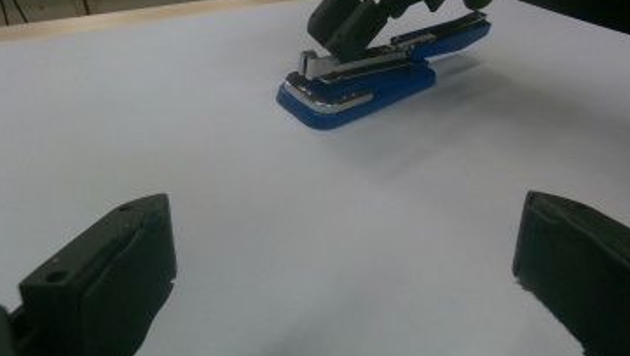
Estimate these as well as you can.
depth check: the stapler seen at column 381, row 68 beyond pixel column 292, row 313? (Y/N) Answer: Y
depth check: pixel column 508, row 274 beyond pixel column 604, row 182? (Y/N) Answer: N
depth check: pixel column 316, row 260 beyond pixel column 515, row 222? (Y/N) Answer: N
